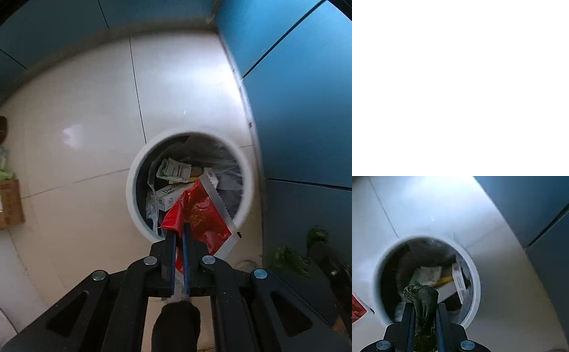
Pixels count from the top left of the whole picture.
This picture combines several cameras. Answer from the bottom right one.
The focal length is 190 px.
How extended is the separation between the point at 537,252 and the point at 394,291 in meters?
0.365

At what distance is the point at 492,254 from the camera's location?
0.598 meters

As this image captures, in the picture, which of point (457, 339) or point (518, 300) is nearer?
point (457, 339)

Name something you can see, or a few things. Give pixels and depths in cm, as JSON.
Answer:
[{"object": "crumpled green wrapper", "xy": [424, 309], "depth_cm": 11.7}]

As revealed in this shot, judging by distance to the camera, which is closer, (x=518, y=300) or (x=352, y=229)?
(x=518, y=300)

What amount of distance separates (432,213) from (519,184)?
1.346 feet

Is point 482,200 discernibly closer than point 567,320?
No

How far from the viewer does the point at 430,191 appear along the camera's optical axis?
647 millimetres

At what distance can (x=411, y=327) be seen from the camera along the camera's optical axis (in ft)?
0.308

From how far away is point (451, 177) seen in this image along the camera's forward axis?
0.638 metres

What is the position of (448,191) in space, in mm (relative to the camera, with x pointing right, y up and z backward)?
(-38, 262, -636)

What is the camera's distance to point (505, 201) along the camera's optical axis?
16.58 inches

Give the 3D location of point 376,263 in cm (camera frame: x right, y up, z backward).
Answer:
(-18.2, 0.1, -37.5)

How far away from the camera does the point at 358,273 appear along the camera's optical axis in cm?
66.8

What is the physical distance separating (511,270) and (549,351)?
12.56 inches

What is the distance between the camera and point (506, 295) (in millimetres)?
581

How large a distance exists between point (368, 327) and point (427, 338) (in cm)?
65.4

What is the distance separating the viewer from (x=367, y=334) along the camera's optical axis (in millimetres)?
639
